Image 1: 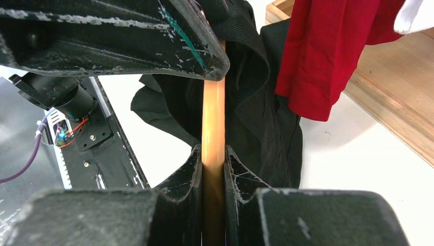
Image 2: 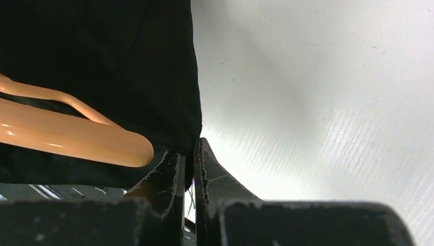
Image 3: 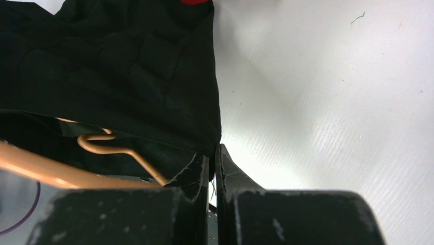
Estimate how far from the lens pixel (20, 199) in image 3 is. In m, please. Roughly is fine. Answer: About 0.53 m from the camera.
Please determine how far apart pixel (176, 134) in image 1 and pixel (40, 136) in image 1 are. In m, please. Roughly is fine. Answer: I'd say 0.30 m.
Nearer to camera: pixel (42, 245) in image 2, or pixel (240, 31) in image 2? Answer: The nearer one is pixel (42, 245) in image 2.
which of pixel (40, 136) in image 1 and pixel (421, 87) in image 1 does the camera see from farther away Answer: Pixel (40, 136) in image 1, I'd say.
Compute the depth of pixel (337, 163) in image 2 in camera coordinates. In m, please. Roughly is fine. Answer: About 0.29 m from the camera.
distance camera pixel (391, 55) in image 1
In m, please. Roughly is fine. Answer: I'd estimate 0.44 m.
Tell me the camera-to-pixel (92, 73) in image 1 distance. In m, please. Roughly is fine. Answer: Approximately 0.09 m.
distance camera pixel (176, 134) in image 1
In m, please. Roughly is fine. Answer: It's 0.42 m away.
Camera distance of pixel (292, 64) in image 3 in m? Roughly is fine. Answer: Looks like 0.29 m.
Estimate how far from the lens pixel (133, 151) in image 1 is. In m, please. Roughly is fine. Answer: 0.42 m, roughly.
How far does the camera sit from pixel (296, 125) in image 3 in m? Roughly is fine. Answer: Around 0.29 m.
